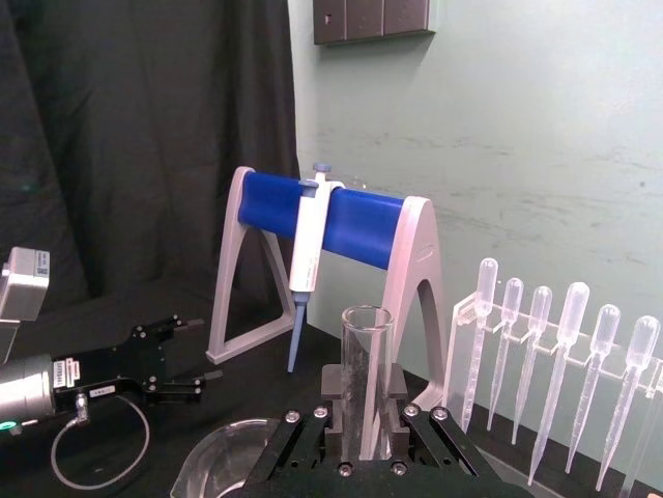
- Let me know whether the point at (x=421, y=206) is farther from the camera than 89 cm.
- Nope
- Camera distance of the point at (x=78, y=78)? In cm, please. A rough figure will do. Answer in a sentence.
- The point at (x=78, y=78) sits about 68 cm away.
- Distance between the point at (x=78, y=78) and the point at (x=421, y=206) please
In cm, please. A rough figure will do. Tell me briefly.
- Just about 65 cm.
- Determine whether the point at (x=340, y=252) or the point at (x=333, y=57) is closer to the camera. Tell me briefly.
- The point at (x=340, y=252).
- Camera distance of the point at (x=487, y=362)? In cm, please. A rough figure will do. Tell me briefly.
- Looks like 83 cm.
